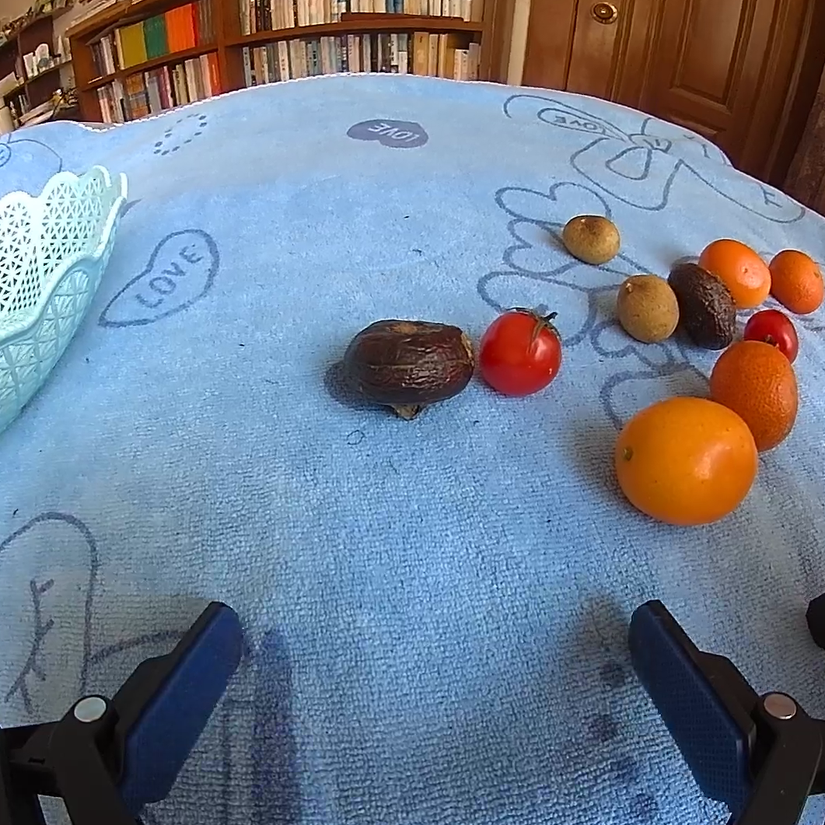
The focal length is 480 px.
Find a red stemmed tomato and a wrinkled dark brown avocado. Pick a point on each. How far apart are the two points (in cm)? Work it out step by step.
Red stemmed tomato: at (522, 351), depth ≈ 14.3 cm
Wrinkled dark brown avocado: at (405, 365), depth ≈ 12.9 cm
Offset across the image ≈ 3.6 cm
Depth offset = 14.3 − 12.9 = 1.4 cm
Distance = √(offset across the image² + depth offset²) = √(3.6² + 1.4²) = 3.9 cm
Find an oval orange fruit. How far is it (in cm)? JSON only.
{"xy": [686, 456], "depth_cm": 11.3}
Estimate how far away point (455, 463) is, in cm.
14.2
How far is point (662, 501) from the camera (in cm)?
11.9
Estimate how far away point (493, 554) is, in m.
0.126
